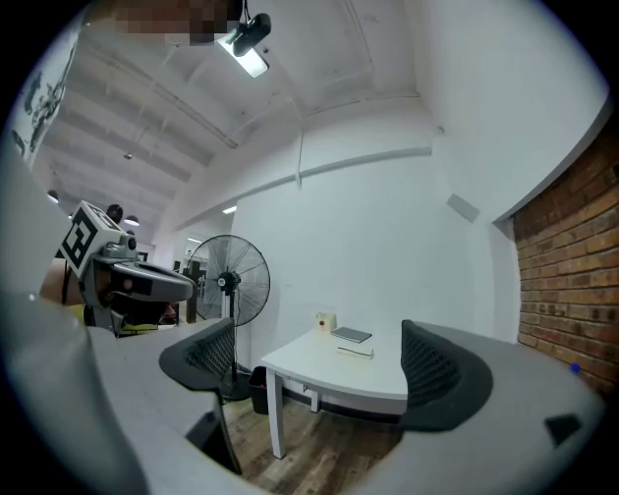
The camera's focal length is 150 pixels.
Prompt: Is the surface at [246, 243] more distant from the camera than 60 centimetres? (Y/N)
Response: Y

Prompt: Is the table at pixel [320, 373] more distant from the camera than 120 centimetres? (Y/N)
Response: N

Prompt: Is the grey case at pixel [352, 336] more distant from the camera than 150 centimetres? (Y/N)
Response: N

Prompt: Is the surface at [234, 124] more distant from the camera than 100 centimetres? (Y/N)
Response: Y

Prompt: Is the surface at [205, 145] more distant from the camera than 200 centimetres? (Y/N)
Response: Y

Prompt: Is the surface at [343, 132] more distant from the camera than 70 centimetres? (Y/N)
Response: Y

